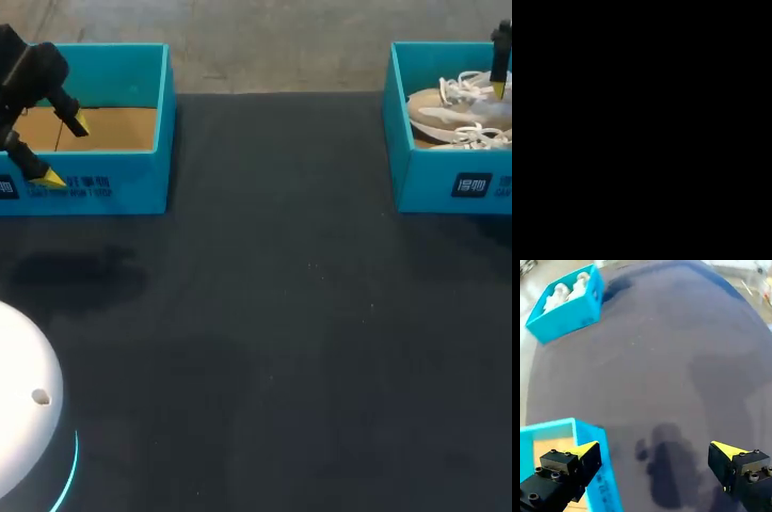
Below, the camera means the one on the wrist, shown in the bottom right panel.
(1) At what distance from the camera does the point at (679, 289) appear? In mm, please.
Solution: 560 millimetres
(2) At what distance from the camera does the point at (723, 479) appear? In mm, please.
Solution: 76 millimetres
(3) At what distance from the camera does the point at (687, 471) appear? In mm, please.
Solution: 305 millimetres
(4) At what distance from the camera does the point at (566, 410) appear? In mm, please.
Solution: 409 millimetres
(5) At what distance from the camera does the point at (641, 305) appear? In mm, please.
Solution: 541 millimetres
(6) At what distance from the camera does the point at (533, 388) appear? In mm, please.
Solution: 465 millimetres
